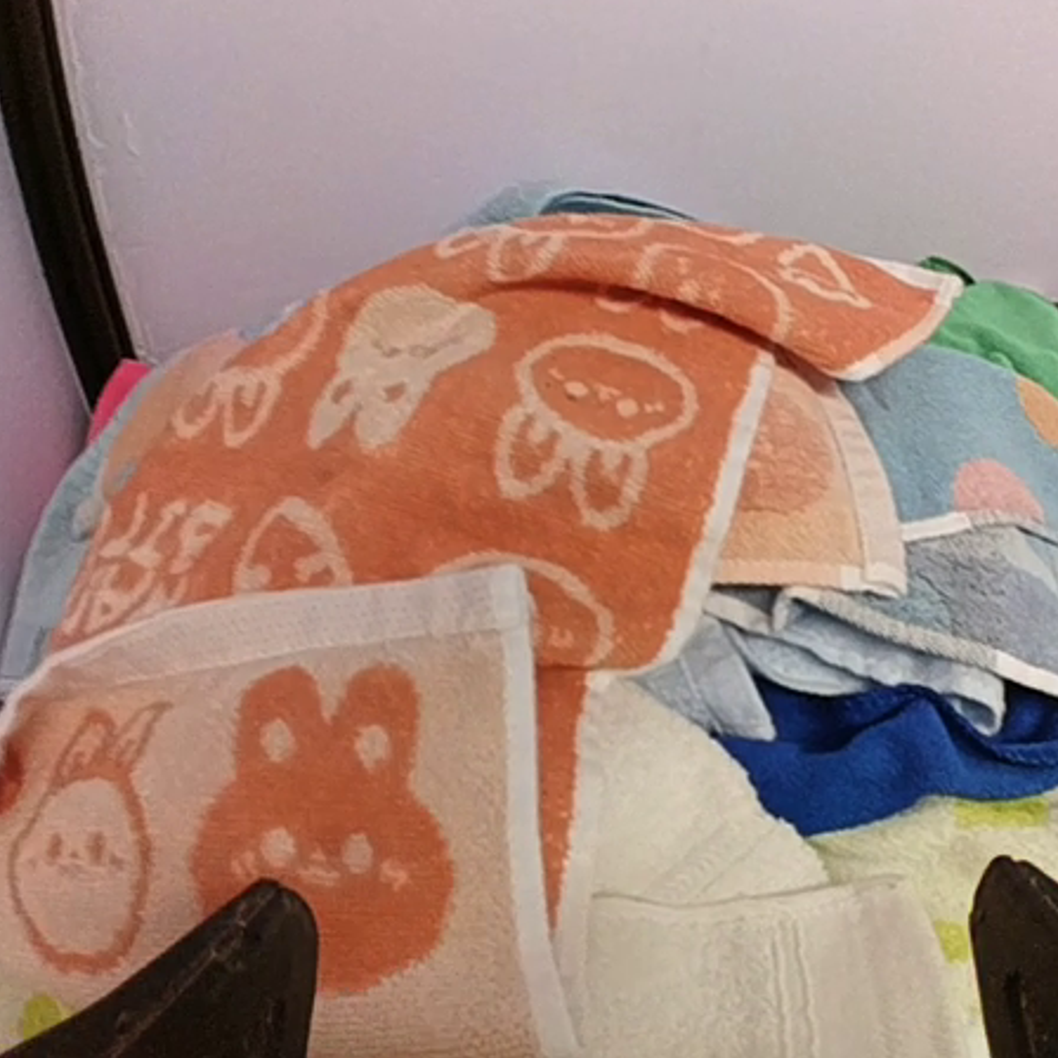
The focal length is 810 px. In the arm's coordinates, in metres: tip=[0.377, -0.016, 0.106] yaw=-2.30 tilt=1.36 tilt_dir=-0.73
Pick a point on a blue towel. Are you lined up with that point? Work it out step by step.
Blue towel: pixel (848, 761)
Going straight down, the gripper lands at: (642, 1042)
Gap right in the picture ~ 0.051 m
Gap up in the picture ~ 0.069 m
Picture right, in the arm's axes = (cos(yaw), sin(yaw)) = (cos(-2.30), sin(-2.30)) = (-0.666, -0.746)
Picture up, in the arm's axes = (-sin(yaw), cos(yaw)) = (0.746, -0.666)
Move = gap right * picture right + gap up * picture up = 0.051 * (-0.666, -0.746) + 0.069 * (0.746, -0.666) = (0.018, -0.084) m
Goal = tip + move = (0.377, -0.016) + (0.018, -0.084) = (0.395, -0.100) m
Length of the move = sqrt(0.018**2 + (-0.084)**2) = 0.086 m
Lined up (within 0.02 m)? 0.086 >= 0.02, so no
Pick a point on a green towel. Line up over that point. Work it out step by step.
Green towel: pixel (1007, 324)
Going straight down, the gripper lands at: (642, 1042)
Gap right in the picture ~ 0.199 m
Gap up in the picture ~ 0.333 m
Picture right, in the arm's axes = (cos(yaw), sin(yaw)) = (cos(-2.30), sin(-2.30)) = (-0.666, -0.746)
Picture up, in the arm's axes = (-sin(yaw), cos(yaw)) = (0.746, -0.666)
Move = gap right * picture right + gap up * picture up = 0.199 * (-0.666, -0.746) + 0.333 * (0.746, -0.666) = (0.116, -0.370) m
Goal = tip + move = (0.377, -0.016) + (0.116, -0.370) = (0.493, -0.386) m
Length of the move = sqrt(0.116**2 + (-0.370)**2) = 0.388 m
Lined up before the move (within 0.02 m)? 0.388 >= 0.02, so no
